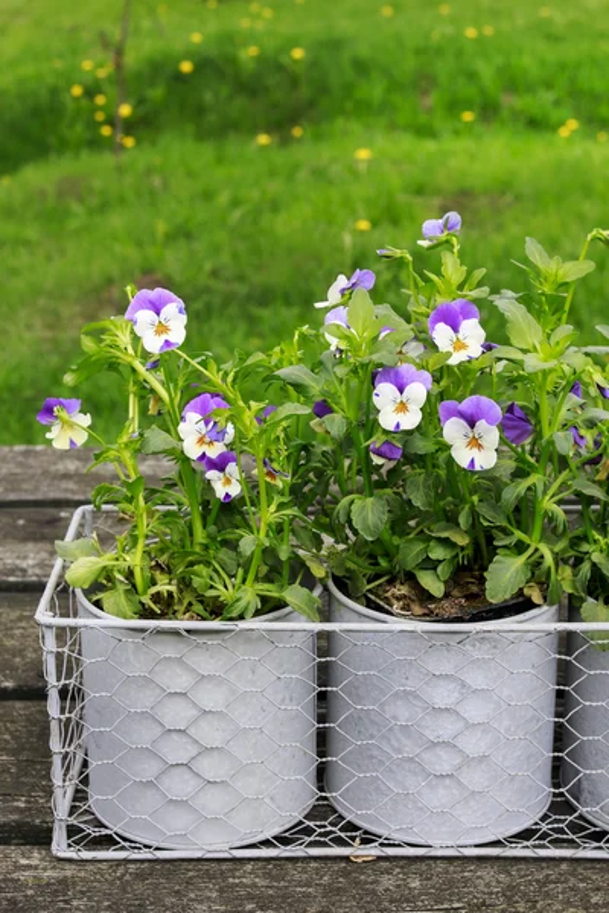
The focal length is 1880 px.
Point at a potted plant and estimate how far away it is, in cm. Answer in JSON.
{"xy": [184, 580], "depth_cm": 99.9}
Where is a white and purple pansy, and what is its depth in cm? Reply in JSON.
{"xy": [472, 431], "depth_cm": 94.0}
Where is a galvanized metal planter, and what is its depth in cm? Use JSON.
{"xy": [442, 728], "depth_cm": 95.1}
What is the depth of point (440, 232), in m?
1.053
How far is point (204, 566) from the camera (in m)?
0.979
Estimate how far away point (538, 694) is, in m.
0.968
